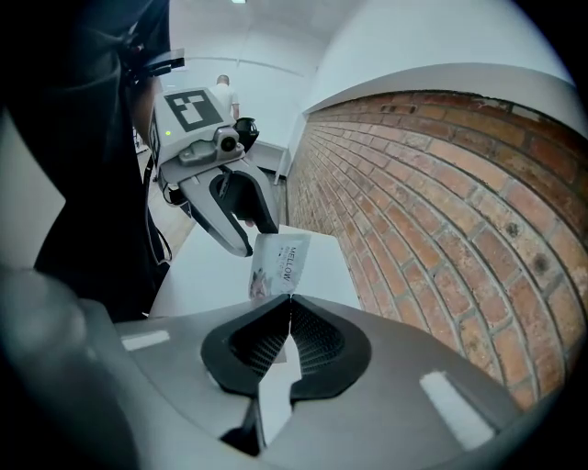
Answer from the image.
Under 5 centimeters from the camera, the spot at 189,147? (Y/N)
N
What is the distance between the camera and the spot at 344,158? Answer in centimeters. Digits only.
72
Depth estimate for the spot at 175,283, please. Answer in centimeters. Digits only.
29
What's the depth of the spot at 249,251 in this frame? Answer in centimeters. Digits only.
13
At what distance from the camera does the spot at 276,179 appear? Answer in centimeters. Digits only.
265
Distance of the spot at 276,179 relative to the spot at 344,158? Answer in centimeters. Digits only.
212
